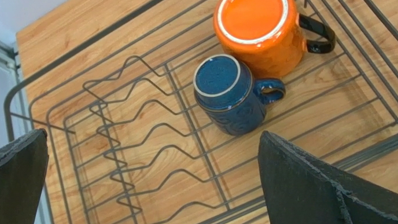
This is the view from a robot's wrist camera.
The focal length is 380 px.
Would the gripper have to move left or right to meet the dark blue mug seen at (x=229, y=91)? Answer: Should be right.
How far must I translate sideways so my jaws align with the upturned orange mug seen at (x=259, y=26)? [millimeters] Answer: Should be 102 mm right.
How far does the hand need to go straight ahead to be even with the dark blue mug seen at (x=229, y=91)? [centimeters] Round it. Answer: About 15 cm, forward only.
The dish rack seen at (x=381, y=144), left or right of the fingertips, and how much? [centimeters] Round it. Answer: It comes to 23 cm right.
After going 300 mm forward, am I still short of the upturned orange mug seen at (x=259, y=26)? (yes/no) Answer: no
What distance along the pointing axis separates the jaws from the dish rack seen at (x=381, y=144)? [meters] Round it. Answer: It's 0.12 m.
